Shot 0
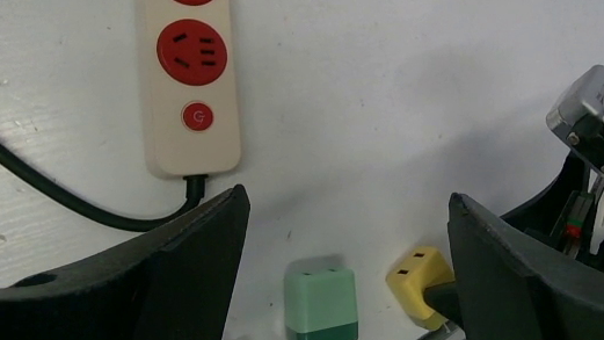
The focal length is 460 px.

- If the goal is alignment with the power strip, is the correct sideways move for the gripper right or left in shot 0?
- left
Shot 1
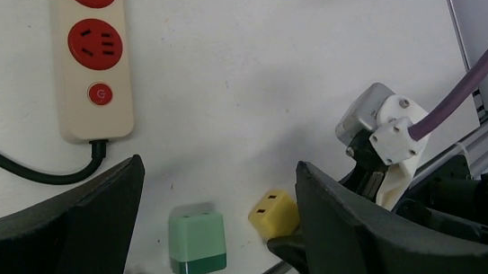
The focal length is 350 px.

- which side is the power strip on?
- left
